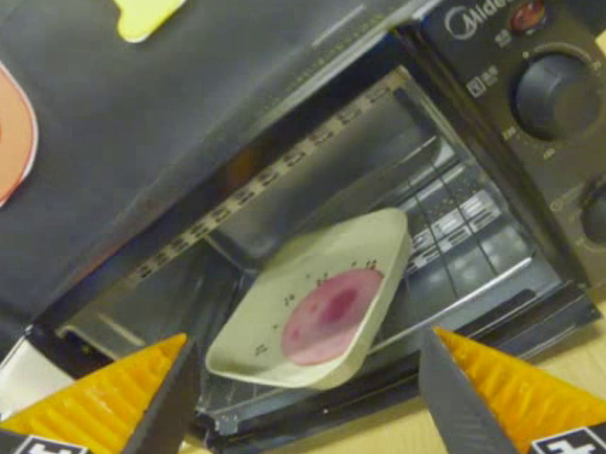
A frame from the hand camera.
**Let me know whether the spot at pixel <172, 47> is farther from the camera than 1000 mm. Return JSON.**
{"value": false}

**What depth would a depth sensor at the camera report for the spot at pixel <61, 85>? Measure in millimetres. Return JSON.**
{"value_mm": 530}

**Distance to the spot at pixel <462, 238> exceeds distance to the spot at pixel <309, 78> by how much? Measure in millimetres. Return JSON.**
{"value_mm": 117}

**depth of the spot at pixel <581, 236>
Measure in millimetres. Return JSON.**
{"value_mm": 187}

